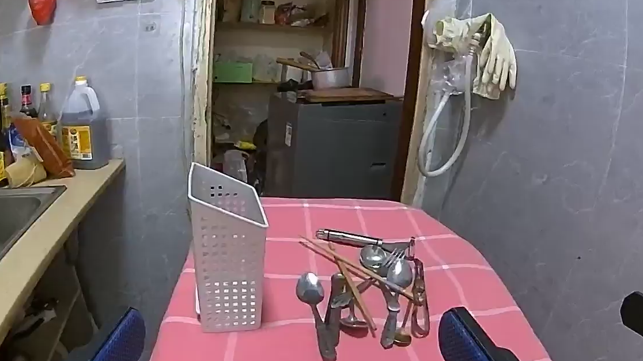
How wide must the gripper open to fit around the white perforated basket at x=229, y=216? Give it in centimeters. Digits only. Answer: 7.1
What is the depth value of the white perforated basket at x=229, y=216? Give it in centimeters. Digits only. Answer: 32.8
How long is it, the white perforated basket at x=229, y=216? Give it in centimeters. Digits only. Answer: 18.7
